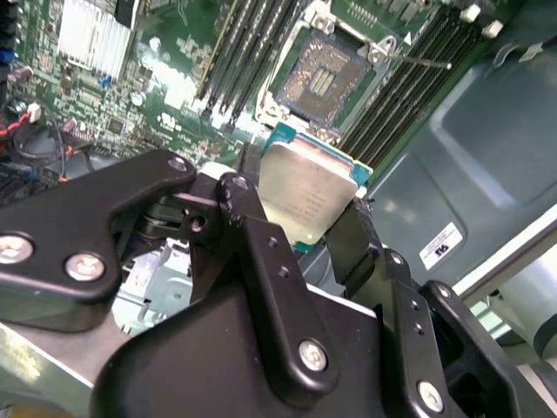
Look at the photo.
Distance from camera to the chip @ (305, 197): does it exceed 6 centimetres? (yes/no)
Yes.
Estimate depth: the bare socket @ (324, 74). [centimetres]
25.8 centimetres.
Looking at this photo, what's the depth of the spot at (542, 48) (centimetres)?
20.4 centimetres.
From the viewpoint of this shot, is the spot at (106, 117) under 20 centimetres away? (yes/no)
No.
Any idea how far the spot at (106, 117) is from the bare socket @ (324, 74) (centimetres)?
18.0 centimetres.
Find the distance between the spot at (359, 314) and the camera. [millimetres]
91 millimetres.
